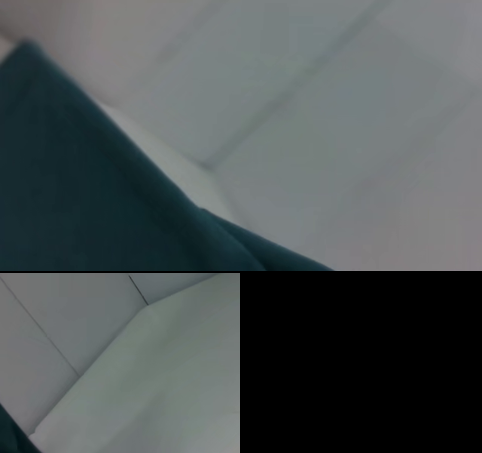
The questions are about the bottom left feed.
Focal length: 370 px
Question: What's the z-distance of point (92,406) from the camera (cm)?
Answer: 83.4

Question: What's the z-distance of point (227,430) from the camera (cm)?
Answer: 47.5

Question: What's the z-distance of point (129,359) from the camera (cm)?
Answer: 93.9

Question: What's the z-distance of point (7,291) from the camera (cm)?
Answer: 97.9

Question: What's the z-distance of point (67,413) from the camera (cm)?
Answer: 89.5

Question: What's the z-distance of point (229,343) from the camera (cm)?
Answer: 67.0

Question: Checking: how far is point (73,383) from my camera right now (cm)?
Answer: 107.5

Question: What's the as-the-crow-flies distance from point (67,413) to point (227,430) (cm)?
Answer: 49.7

